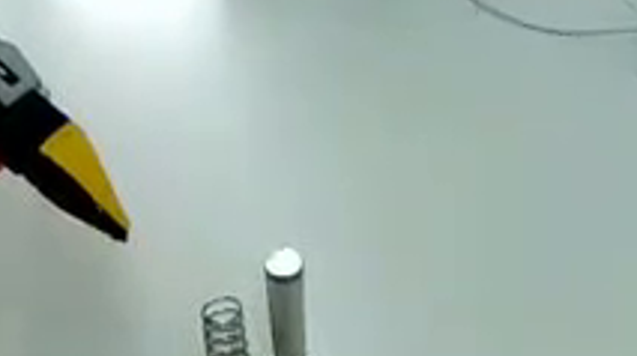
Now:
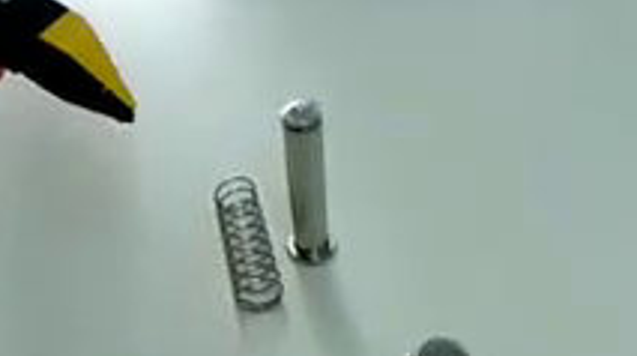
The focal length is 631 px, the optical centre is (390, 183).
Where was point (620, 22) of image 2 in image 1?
[621, 130]
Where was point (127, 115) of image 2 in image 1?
[121, 234]
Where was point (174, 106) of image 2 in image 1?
[172, 202]
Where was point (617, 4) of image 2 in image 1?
[620, 109]
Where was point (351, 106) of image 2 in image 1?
[343, 217]
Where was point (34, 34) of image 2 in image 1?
[34, 145]
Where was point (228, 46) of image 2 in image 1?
[230, 138]
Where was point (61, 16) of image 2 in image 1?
[60, 127]
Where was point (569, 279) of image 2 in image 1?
out of view
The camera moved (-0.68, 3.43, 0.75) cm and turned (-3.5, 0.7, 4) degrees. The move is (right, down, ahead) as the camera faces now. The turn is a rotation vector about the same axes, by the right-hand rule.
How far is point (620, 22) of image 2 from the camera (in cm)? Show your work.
Match in image 1: (621, 130)
Lens distortion: too large to triangulate
Estimated depth ≈ 35.9 cm
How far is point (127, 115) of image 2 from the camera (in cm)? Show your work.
Match in image 1: (121, 234)
Lens distortion: too large to triangulate
Estimated depth ≈ 21.0 cm
